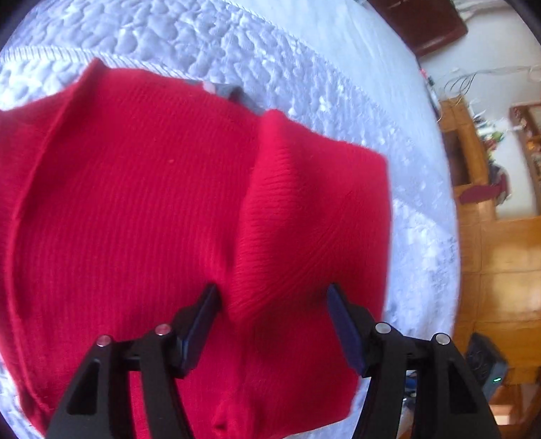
Could you tell me how far apart the surface at (160, 160) and the surface at (96, 235) really are? A rough figure will do. 2 inches
So how far away from us is the surface at (430, 332) in this picture? A rough figure will do. 13 inches
The surface at (259, 262) — depth? A rough figure will do. 4 inches
What distance separates the surface at (370, 189) from the camera? A rough figure will do. 7 inches
Is the surface at (233, 254) or is the surface at (96, 235) the farther one from the camera? The surface at (233, 254)
what is distance between the surface at (370, 189) and the surface at (259, 262)
A rough figure will do. 5 inches
